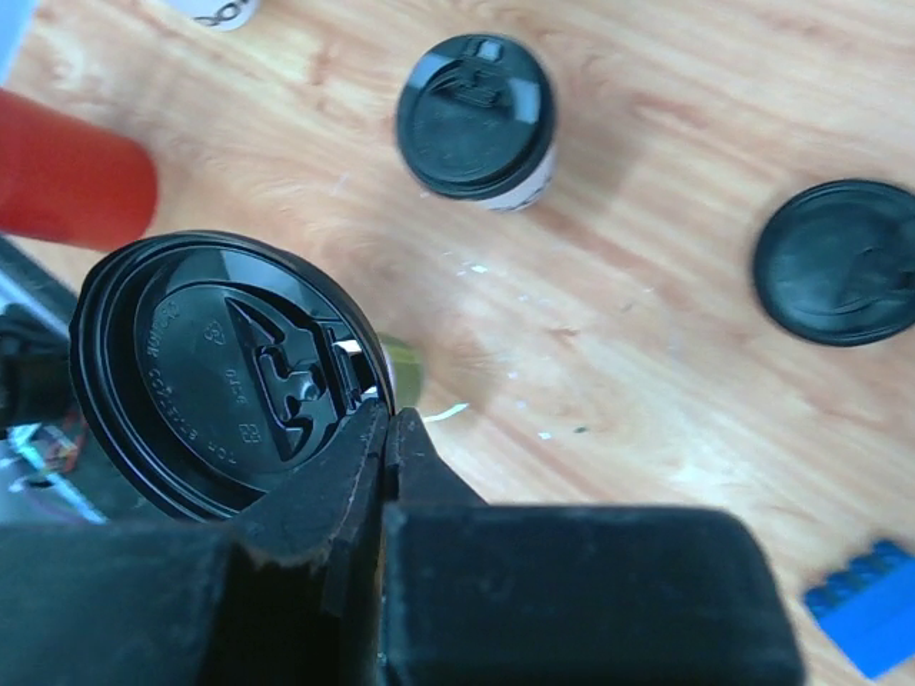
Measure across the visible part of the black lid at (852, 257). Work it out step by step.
Actual span ≈ 9.1 cm
Opposite edges: (852, 180), (852, 345)
Apparent span = 345 - 180 = 165 px
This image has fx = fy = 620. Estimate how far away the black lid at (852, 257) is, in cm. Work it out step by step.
Distance = focal length * actual span / apparent span = 620 * 9.1 / 165 = 34.2 cm
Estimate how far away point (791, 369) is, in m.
0.376
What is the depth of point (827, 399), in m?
0.370
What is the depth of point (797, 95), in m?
0.377
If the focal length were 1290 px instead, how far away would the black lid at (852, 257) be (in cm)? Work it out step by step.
Distance = focal length * actual span / apparent span = 1290 * 9.1 / 165 = 71.1 cm
